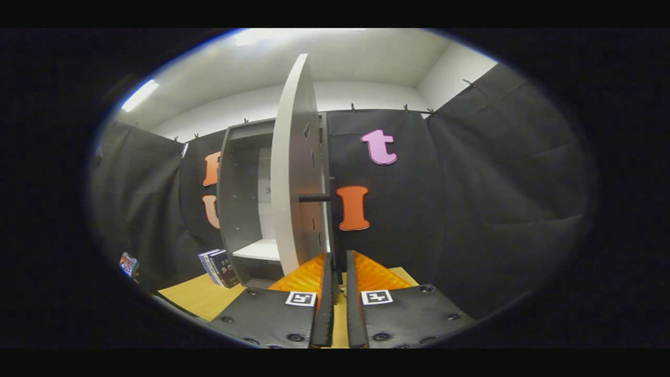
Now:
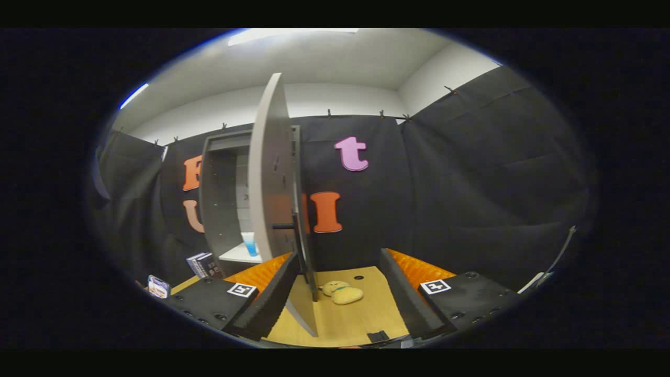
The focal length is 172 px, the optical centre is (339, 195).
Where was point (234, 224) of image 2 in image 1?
[254, 219]
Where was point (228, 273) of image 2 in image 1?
[241, 271]
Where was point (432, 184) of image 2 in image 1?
[462, 178]
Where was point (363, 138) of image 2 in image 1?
[389, 131]
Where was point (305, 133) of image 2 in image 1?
[330, 126]
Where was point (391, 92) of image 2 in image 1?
[411, 89]
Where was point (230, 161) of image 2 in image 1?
[252, 153]
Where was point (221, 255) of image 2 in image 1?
[235, 251]
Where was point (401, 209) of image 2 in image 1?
[431, 205]
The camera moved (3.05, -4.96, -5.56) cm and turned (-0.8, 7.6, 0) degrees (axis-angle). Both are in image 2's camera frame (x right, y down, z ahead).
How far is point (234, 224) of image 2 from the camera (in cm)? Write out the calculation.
Same point in image 1: (254, 219)
Lens distortion: too large to triangulate
Estimated depth ≈ 73.3 cm
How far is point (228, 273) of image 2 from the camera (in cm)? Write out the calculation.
Same point in image 1: (241, 271)
Lens distortion: too large to triangulate
Estimated depth ≈ 56.6 cm
